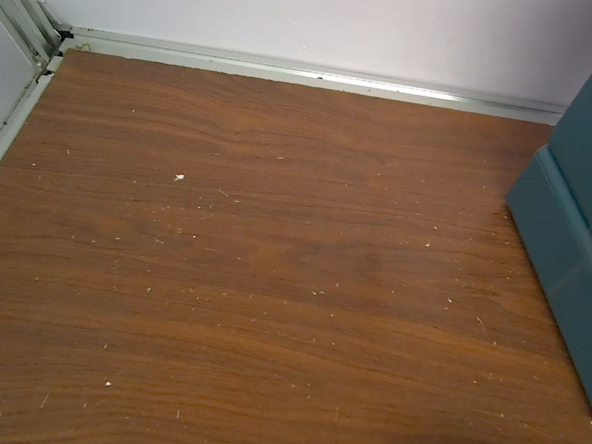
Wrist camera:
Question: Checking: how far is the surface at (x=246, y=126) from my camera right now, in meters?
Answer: Close to 0.410 meters.

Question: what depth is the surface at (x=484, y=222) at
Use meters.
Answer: I'd say 0.344 meters.

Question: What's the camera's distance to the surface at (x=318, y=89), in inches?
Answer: Maybe 17.1 inches.

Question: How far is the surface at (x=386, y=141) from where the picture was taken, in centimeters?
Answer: About 39.6 centimeters from the camera.

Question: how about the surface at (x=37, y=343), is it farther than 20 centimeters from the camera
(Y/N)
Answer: Y

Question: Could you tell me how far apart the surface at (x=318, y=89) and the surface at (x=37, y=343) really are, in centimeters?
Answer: They're about 33.6 centimeters apart.

